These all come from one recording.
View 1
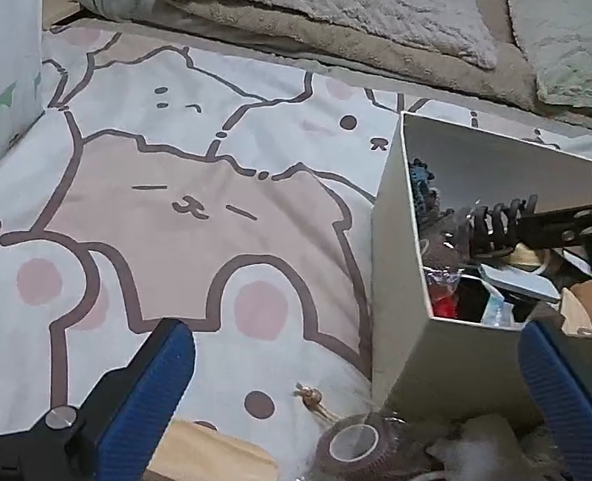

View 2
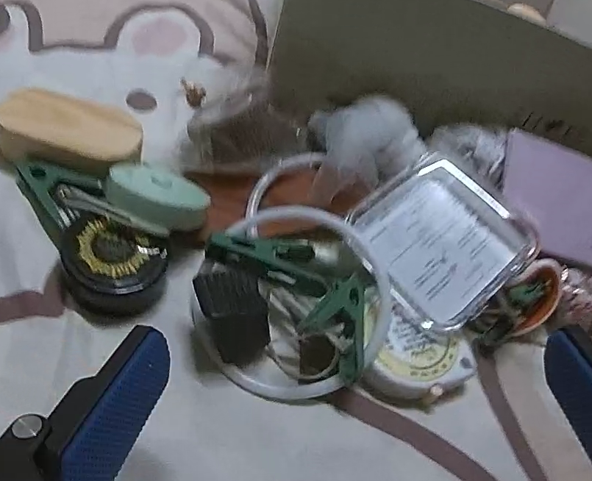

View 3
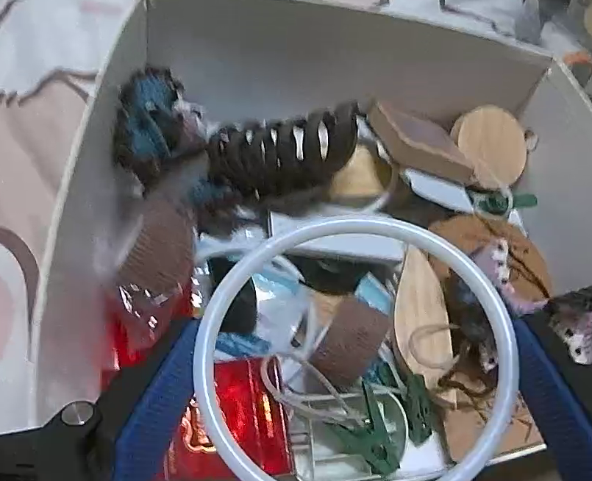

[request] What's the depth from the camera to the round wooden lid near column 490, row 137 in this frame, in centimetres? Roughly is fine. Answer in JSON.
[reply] {"estimate_cm": 33}
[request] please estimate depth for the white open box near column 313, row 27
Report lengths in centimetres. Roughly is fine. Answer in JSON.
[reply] {"estimate_cm": 27}
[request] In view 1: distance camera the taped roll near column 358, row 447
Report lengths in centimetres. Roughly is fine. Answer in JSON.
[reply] {"estimate_cm": 23}
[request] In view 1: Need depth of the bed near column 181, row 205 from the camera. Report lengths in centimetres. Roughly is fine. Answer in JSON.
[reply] {"estimate_cm": 42}
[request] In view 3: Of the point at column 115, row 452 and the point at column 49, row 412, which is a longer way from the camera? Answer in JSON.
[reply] {"estimate": "point at column 49, row 412"}
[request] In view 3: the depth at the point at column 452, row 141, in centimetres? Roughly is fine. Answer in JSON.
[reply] {"estimate_cm": 32}
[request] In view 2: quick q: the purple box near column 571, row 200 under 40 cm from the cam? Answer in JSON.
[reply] {"estimate": true}
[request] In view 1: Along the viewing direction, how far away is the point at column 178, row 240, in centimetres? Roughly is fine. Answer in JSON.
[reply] {"estimate_cm": 39}
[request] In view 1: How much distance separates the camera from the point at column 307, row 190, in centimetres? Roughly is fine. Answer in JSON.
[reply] {"estimate_cm": 48}
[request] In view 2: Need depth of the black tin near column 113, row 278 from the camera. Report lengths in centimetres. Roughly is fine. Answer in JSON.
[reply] {"estimate_cm": 17}
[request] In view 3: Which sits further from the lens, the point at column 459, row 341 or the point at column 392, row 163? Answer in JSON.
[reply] {"estimate": "point at column 392, row 163"}
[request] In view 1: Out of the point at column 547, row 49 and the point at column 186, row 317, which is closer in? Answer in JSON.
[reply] {"estimate": "point at column 186, row 317"}
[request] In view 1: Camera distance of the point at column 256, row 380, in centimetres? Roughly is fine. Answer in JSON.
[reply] {"estimate_cm": 30}
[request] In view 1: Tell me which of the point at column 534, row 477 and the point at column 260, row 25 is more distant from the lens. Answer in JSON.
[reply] {"estimate": "point at column 260, row 25"}
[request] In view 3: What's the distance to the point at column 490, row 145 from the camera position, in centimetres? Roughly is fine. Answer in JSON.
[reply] {"estimate_cm": 33}
